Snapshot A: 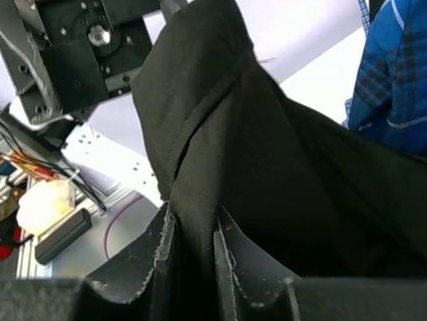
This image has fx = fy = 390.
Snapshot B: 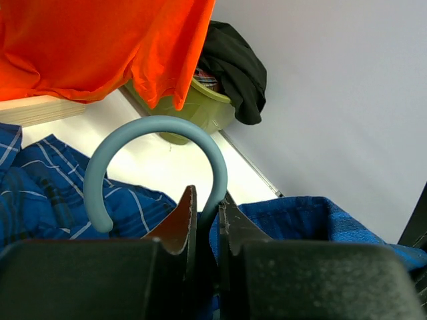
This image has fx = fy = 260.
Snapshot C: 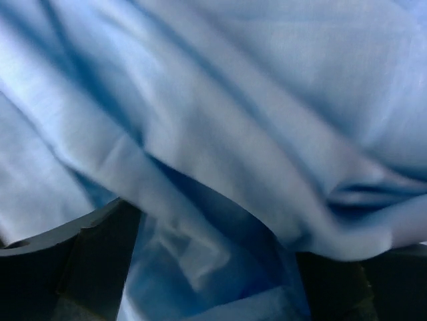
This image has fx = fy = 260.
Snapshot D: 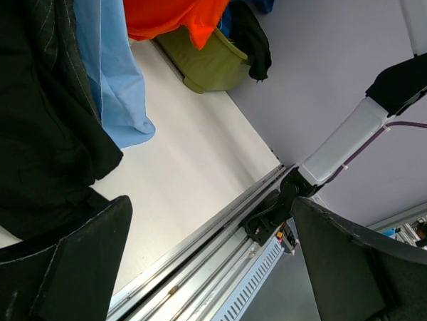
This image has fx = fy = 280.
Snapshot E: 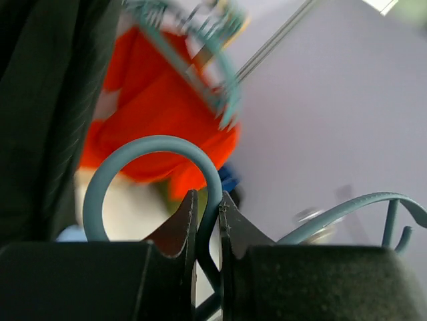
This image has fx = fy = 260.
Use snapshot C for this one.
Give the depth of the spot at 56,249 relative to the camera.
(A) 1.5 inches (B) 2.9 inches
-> B
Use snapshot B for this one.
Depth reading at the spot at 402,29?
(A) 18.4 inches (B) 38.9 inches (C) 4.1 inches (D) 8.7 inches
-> A
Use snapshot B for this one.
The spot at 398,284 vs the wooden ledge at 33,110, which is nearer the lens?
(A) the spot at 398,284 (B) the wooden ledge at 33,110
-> A
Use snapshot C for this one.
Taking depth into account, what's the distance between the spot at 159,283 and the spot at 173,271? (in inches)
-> 0.5 inches
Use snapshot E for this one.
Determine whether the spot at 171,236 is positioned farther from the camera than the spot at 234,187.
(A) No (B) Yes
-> A
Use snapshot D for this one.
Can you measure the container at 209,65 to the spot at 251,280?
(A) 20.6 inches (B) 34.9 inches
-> A
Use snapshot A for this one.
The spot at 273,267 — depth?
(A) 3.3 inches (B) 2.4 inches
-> A
